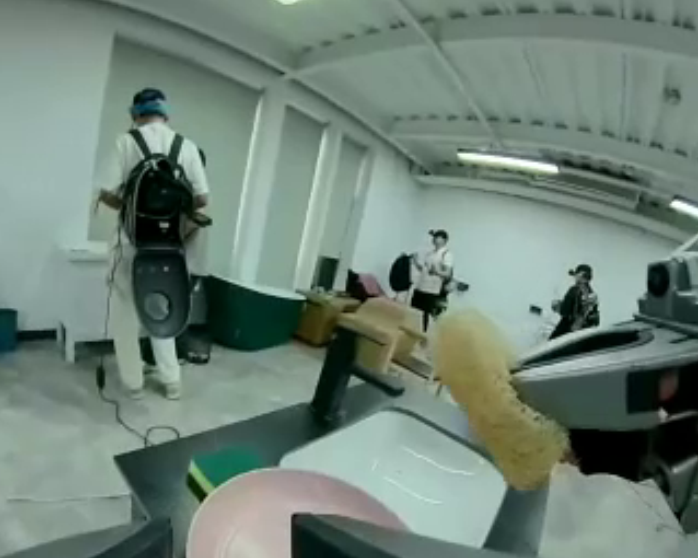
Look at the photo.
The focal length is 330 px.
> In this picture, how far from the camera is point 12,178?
Maybe 1.46 meters.
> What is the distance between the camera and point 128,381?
I'd estimate 1.49 meters.
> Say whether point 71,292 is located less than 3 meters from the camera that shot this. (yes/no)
yes
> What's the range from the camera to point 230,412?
About 1.75 meters.
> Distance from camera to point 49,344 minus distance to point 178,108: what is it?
-0.86 meters, approximately.
